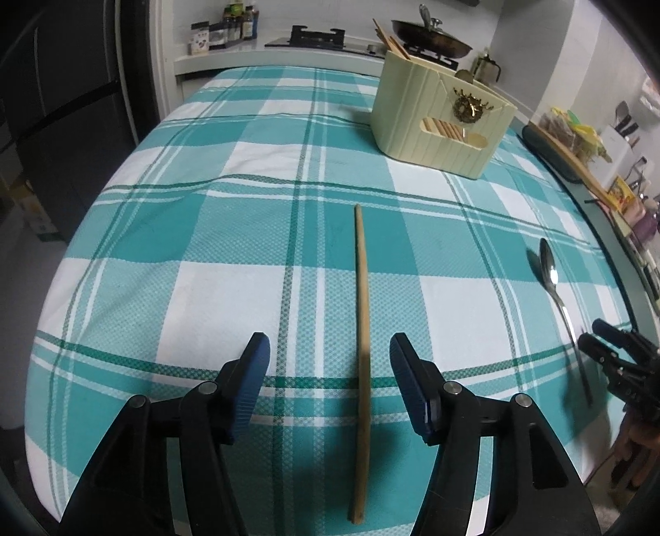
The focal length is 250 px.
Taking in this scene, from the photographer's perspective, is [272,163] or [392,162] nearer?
[272,163]

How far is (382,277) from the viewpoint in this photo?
0.180 meters

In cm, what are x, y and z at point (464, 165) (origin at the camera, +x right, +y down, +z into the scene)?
(17.7, -13.9, 27.4)

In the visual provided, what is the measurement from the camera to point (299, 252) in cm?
18.2

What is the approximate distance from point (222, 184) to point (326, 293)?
142 millimetres

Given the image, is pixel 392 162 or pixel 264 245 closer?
pixel 264 245

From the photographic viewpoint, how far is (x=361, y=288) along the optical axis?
0.172m

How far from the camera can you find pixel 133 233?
0.169 meters

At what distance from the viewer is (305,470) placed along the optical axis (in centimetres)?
10.4

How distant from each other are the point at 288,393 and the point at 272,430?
0.078 feet

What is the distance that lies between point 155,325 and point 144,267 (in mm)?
50

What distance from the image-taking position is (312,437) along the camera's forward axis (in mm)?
116

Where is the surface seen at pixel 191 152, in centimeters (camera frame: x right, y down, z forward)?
(-15.8, -14.0, 24.1)

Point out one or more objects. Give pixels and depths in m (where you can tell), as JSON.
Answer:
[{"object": "spoon", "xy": [550, 287]}, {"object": "dark fridge", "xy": [62, 102]}, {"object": "wooden chopstick", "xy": [361, 314], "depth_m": 0.162}, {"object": "teal checked tablecloth", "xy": [206, 255], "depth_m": 0.170}, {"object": "cream utensil holder", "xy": [442, 119], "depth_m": 0.225}]

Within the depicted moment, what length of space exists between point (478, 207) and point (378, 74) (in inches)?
20.91

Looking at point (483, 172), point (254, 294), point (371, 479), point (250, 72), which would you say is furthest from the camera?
point (250, 72)

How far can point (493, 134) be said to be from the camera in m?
0.228

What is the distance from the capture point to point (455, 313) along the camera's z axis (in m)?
0.171
